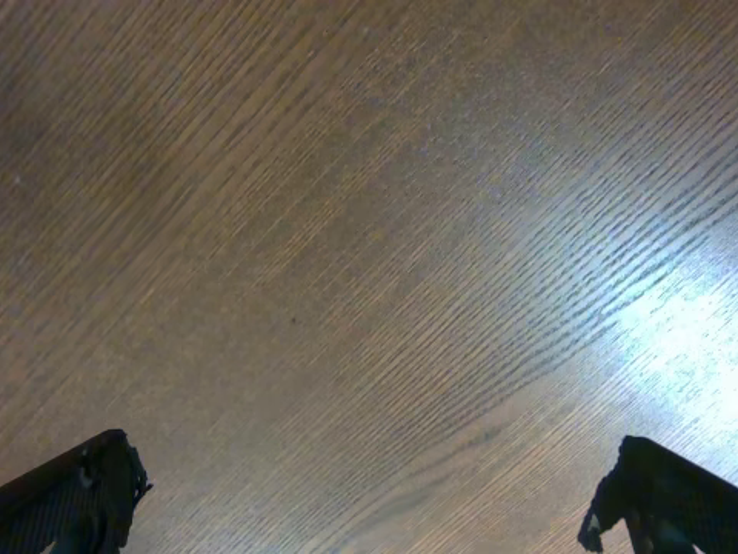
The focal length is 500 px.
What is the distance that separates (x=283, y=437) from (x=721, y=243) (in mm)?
225

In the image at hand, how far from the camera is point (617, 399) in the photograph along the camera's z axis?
0.246m

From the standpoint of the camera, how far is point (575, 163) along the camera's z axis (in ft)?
0.706

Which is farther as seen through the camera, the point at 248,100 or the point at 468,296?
the point at 468,296

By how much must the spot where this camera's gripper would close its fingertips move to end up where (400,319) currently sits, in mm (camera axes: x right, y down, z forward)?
(14, -15, 133)

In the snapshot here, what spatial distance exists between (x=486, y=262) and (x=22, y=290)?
0.665 ft

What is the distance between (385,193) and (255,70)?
7.1cm

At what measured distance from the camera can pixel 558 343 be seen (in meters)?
0.236

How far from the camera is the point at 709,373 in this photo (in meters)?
0.245

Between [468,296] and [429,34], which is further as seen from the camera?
[468,296]

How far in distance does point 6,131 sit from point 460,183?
185 millimetres

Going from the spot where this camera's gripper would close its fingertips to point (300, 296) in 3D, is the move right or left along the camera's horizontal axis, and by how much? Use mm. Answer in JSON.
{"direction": "left", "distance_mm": 31}

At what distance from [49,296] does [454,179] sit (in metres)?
0.182

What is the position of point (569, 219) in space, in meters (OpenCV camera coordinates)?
(0.090, -0.026, 0.221)

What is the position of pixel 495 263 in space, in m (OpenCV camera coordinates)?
(0.057, -0.006, 0.224)

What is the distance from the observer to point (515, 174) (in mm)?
215

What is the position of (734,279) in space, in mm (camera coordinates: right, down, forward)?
(174, 1, 233)

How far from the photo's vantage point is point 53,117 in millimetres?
198

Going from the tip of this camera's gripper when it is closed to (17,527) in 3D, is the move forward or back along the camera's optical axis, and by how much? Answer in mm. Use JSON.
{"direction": "back", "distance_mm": 30}

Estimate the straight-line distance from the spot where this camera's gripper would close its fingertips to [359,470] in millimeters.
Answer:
164

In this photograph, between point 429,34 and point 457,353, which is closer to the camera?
point 429,34

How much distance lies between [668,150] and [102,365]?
27.0cm

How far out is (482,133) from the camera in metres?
0.209

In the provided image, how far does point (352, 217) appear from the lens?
215 mm

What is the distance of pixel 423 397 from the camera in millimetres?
239
